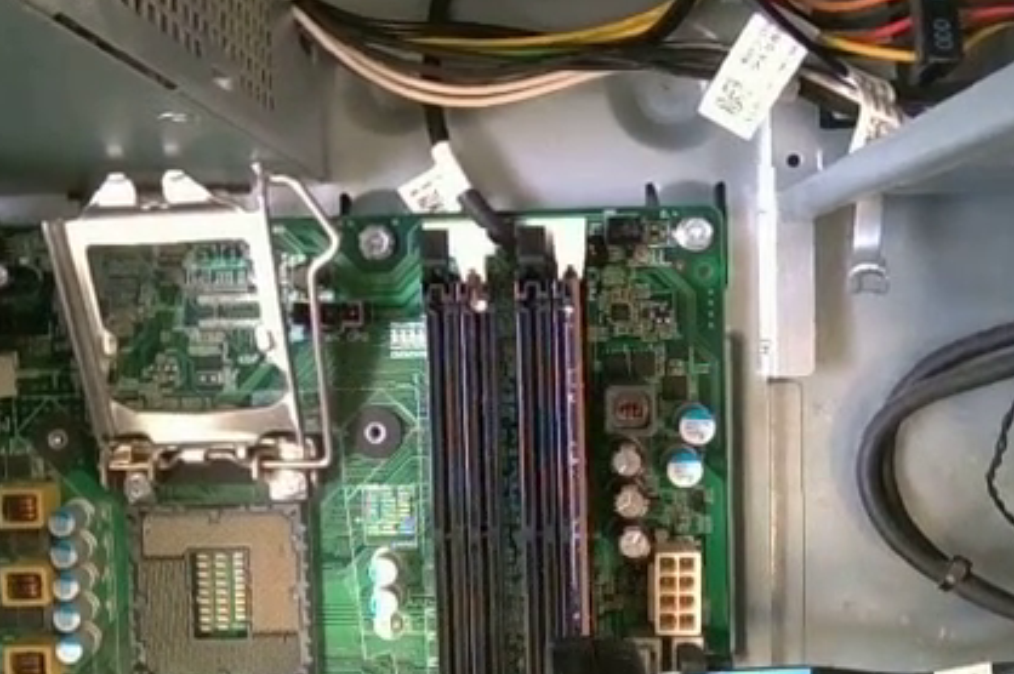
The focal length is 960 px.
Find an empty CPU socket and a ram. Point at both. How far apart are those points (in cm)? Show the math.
Empty CPU socket: pixel (214, 583), depth ≈ 22.4 cm
Ram: pixel (549, 483), depth ≈ 21.6 cm
Difference in the image plane ≈ 8.2 cm
Depth difference = 22.4 − 21.6 = 0.8 cm
Total distance = √(difference in the image plane² + depth difference²) = √(8.2² + 0.8²) = 8.2 cm
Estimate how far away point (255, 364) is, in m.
0.222
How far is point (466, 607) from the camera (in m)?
0.218
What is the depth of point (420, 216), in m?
0.219
